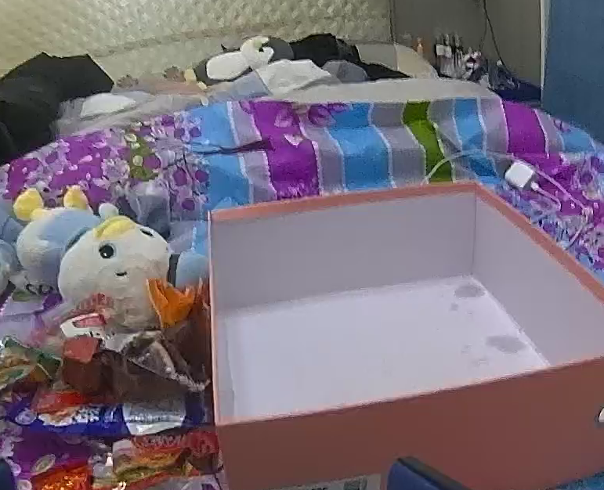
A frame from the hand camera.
| depth to the point at column 508, row 477 | 36.4 centimetres. |
| nearest pick (the point at column 316, row 104, the point at column 558, row 358) | The point at column 558, row 358. |
| nearest pick (the point at column 88, row 325, the point at column 577, row 407) | The point at column 577, row 407. |
| nearest to cam (the point at column 565, row 377|the point at column 45, row 333) | The point at column 565, row 377. |
| real distance the point at column 508, row 477 to the point at column 45, row 333 | 47.2 centimetres. |
| dist the point at column 558, row 358 to the point at column 88, row 325 | 45.2 centimetres. |
